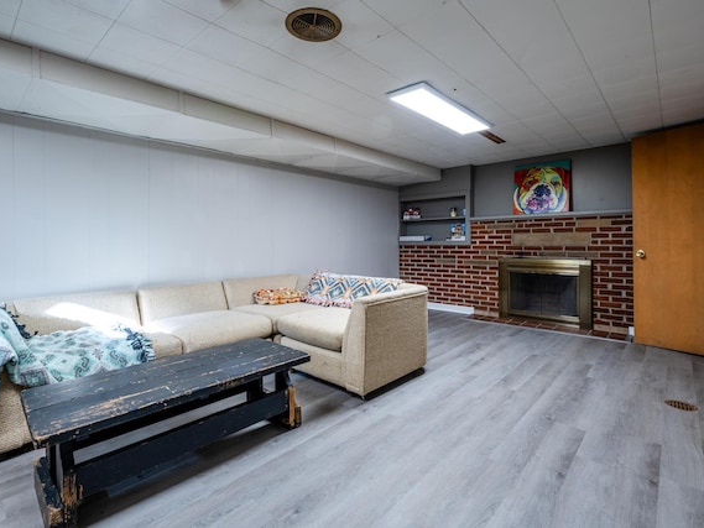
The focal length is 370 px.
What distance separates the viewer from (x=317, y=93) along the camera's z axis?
2868mm

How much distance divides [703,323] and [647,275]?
621 millimetres

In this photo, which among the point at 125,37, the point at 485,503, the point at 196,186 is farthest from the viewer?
the point at 196,186

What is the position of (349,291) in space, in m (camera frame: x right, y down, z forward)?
(-0.03, 0.29, 3.91)

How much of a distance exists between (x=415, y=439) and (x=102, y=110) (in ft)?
10.1

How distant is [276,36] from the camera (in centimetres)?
207

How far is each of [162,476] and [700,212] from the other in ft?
16.0

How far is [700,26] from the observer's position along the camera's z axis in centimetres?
204

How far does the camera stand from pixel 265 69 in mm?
2469

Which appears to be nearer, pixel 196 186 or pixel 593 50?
pixel 593 50

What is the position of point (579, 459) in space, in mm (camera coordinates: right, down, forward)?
(1177, 1012, 1934)

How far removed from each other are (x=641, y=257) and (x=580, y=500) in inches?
129

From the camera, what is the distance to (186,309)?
3504mm

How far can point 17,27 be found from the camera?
1.93 m

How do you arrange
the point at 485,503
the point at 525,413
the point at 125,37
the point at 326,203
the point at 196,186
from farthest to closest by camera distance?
the point at 326,203 → the point at 196,186 → the point at 525,413 → the point at 125,37 → the point at 485,503

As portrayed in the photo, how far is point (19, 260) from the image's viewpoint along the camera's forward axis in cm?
277

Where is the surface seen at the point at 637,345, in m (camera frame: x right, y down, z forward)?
(3.04, 0.87, 3.98)

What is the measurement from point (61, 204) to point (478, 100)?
3.50 meters

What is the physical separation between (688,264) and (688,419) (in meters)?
2.01

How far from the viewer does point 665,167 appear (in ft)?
12.4

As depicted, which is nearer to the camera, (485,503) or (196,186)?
(485,503)

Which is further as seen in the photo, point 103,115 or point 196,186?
point 196,186

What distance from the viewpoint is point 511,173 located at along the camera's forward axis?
5.38 metres
